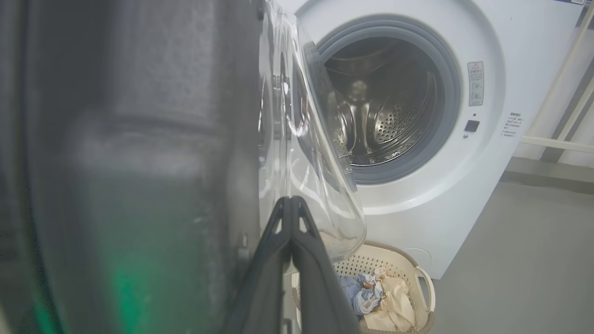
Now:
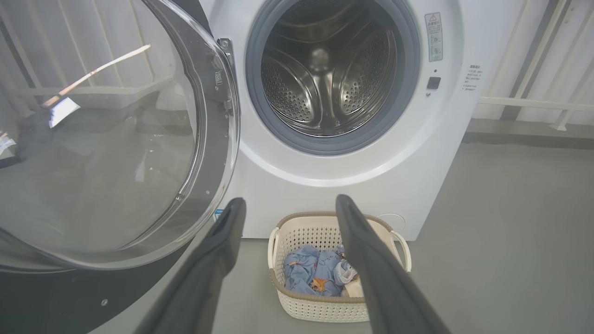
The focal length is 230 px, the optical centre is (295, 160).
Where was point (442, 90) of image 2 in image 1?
[481, 133]
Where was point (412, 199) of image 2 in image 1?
[441, 236]
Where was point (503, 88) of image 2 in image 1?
[545, 128]
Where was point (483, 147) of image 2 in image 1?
[521, 188]
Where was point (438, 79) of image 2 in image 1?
[477, 122]
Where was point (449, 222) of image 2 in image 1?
[478, 264]
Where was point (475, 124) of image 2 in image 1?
[514, 163]
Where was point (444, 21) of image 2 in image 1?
[486, 69]
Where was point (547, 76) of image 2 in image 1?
[593, 120]
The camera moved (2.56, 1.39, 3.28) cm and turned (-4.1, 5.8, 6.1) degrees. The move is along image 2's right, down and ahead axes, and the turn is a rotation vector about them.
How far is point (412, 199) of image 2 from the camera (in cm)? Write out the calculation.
Match in image 1: (441, 236)
Lens distortion: small
Without the rotation = (441, 236) rotated by (4.1, -5.8, -6.1) degrees = (414, 201)
Disparity in x = 414 − 412 = 2 px, too small to triangulate
Depth ≈ 56.7 cm
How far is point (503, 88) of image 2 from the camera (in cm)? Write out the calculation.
Match in image 1: (545, 128)
Lens distortion: too large to triangulate
Depth ≈ 125.7 cm
